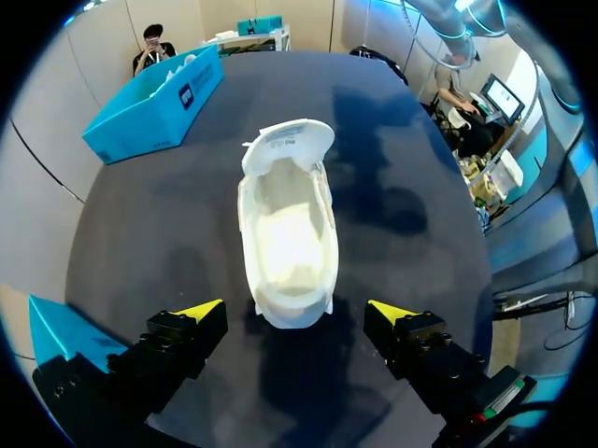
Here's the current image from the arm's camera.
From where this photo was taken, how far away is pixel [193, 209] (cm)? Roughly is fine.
Close to 29 centimetres.

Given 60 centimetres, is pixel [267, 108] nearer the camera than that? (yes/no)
Yes

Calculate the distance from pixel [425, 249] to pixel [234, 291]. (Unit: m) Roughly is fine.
About 0.29 metres, straight-line.

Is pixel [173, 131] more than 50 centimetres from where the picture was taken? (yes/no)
No

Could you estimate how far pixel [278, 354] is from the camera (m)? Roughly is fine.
0.21 metres from the camera.

